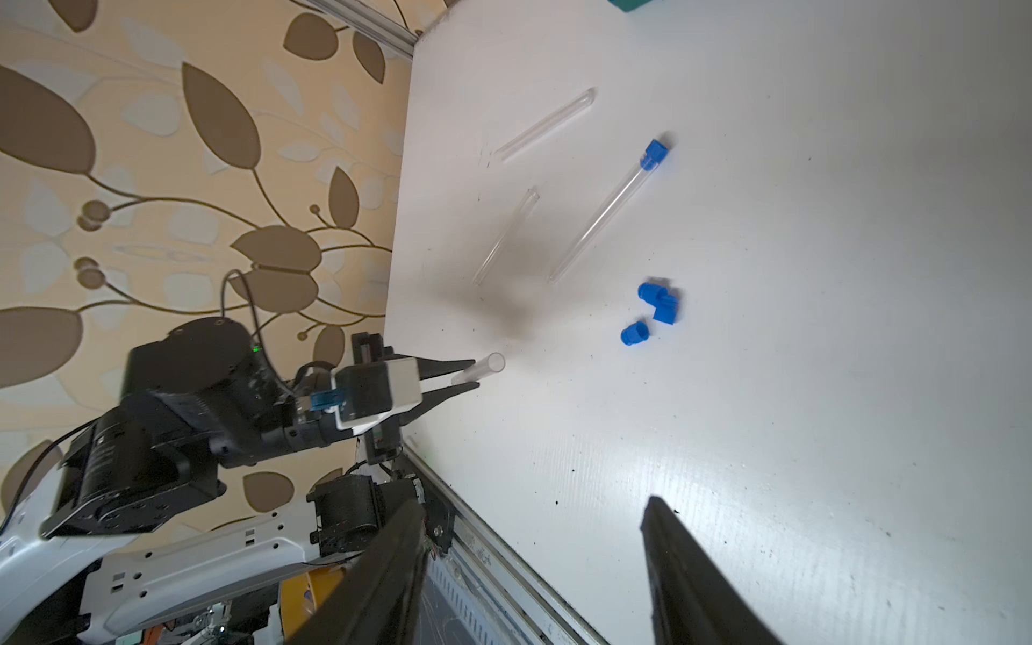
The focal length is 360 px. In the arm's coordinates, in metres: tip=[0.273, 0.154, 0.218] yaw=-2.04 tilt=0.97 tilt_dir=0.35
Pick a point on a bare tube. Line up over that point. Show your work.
Bare tube: at (532, 195)
Spot straight below the gripper: (763, 432)
Offset right in the picture ≈ -0.214 m
Offset up in the picture ≈ 0.226 m
Picture right, in the arm's axes = (cos(yaw), sin(yaw)) = (cos(-2.04), sin(-2.04)) = (-0.452, -0.892)
Picture up, in the arm's axes = (-sin(yaw), cos(yaw)) = (0.892, -0.452)
Move = offset right × picture right + offset up × picture up = -0.214 × (-0.452, -0.892) + 0.226 × (0.892, -0.452) = (0.298, 0.089) m
New position = tip + move = (0.273, 0.154) + (0.298, 0.089) = (0.571, 0.243) m
Distance to move = √(0.298² + 0.089²) = 0.311 m
Lined up already (within 0.02 m)? 0.311 ≥ 0.02, so no
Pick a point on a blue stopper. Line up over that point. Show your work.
Blue stopper: at (636, 334)
Spot straight below the gripper: (763, 432)
Offset right in the picture ≈ -0.084 m
Offset up in the picture ≈ 0.065 m
Picture right, in the arm's axes = (cos(yaw), sin(yaw)) = (cos(-2.04), sin(-2.04)) = (-0.452, -0.892)
Picture up, in the arm's axes = (-sin(yaw), cos(yaw)) = (0.892, -0.452)
Move = offset right × picture right + offset up × picture up = -0.084 × (-0.452, -0.892) + 0.065 × (0.892, -0.452) = (0.096, 0.046) m
New position = tip + move = (0.273, 0.154) + (0.096, 0.046) = (0.369, 0.200) m
Distance to move = √(0.096² + 0.046²) = 0.106 m
Lined up already (within 0.02 m)? 0.106 ≥ 0.02, so no
